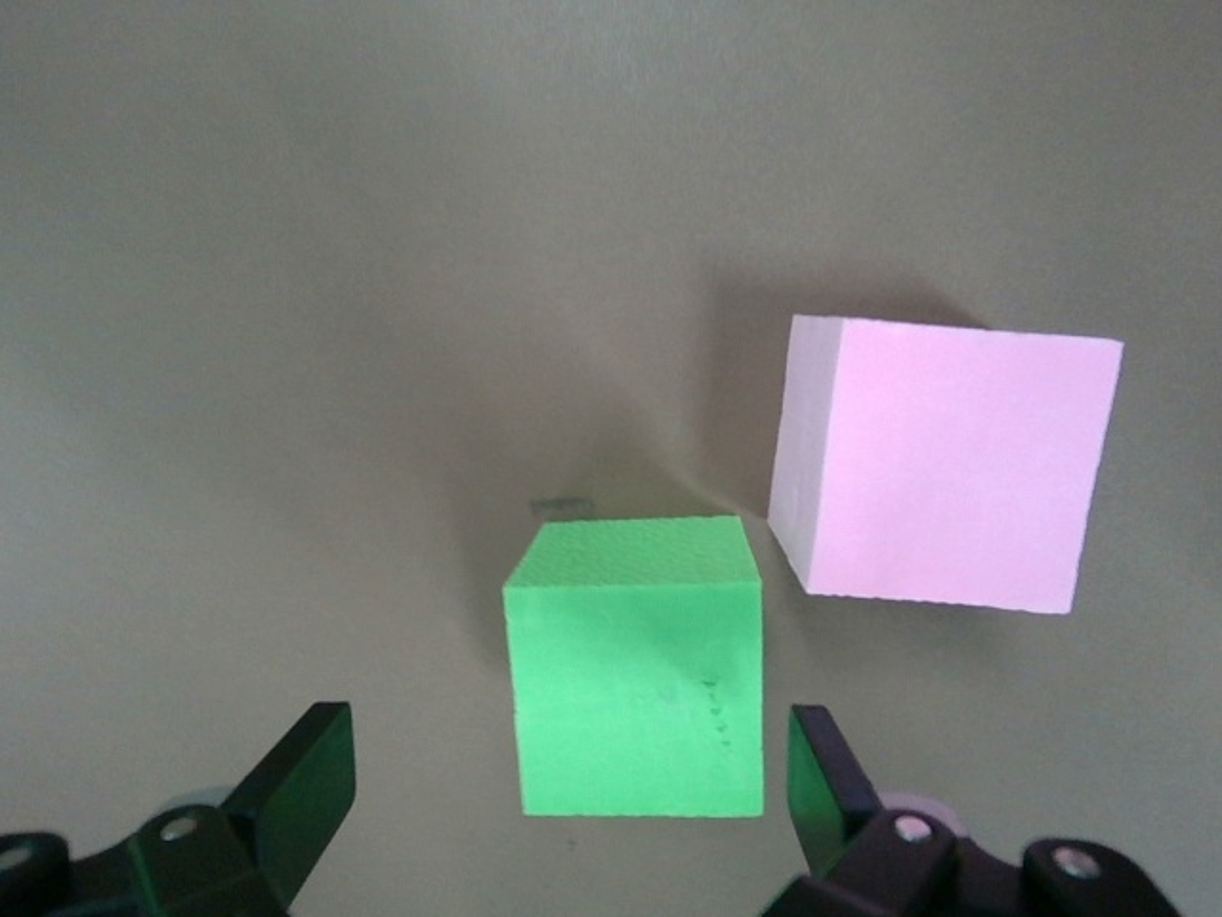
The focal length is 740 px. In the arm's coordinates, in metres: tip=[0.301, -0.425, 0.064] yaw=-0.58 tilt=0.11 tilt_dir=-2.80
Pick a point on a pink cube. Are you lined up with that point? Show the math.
Pink cube: pixel (940, 449)
Going straight down, the gripper lands at: (575, 724)
Error right in the picture ≈ 0.081 m
Error up in the picture ≈ 0.064 m
Picture right, in the arm's axes = (cos(yaw), sin(yaw)) = (cos(-0.58), sin(-0.58)) = (0.836, -0.548)
Picture up, in the arm's axes = (-sin(yaw), cos(yaw)) = (0.548, 0.836)
Move = error right · picture right + error up · picture up = 0.081 · (0.836, -0.548) + 0.064 · (0.548, 0.836) = (0.103, 0.009) m
New position = tip + move = (0.301, -0.425) + (0.103, 0.009) = (0.404, -0.416) m
Length of the move = √(0.103² + 0.009²) = 0.103 m
Lined up (within 0.02 m)? 0.103 ≥ 0.02, so no
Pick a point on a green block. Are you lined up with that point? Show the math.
Green block: pixel (634, 619)
Going straight down, the gripper lands at: (575, 724)
Error right in the picture ≈ 0.014 m
Error up in the picture ≈ 0.026 m
Picture right, in the arm's axes = (cos(yaw), sin(yaw)) = (cos(-0.58), sin(-0.58)) = (0.836, -0.548)
Picture up, in the arm's axes = (-sin(yaw), cos(yaw)) = (0.548, 0.836)
Move = error right · picture right + error up · picture up = 0.014 · (0.836, -0.548) + 0.026 · (0.548, 0.836) = (0.026, 0.014) m
New position = tip + move = (0.301, -0.425) + (0.026, 0.014) = (0.327, -0.411) m
Length of the move = √(0.026² + 0.014²) = 0.030 m
Lined up (within 0.02 m)? 0.030 ≥ 0.02, so no
